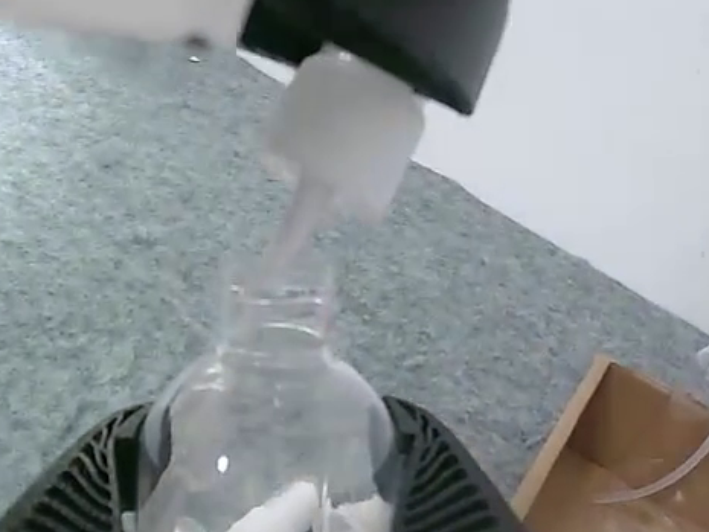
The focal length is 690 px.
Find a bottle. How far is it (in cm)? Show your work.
Position in the image: (270, 458)
Edge pixels: (140, 447), (395, 452)
Span in the image = sqrt((395 - 140)^2 + (452 - 447)^2) = 255 px
Actual span: about 4.2 cm
Distance = focal length * actual span / span in the image = 690 * 4.2 / 255 = 11.4 cm
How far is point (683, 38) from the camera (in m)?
0.38
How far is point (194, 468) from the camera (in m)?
0.11
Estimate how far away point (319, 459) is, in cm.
11.4
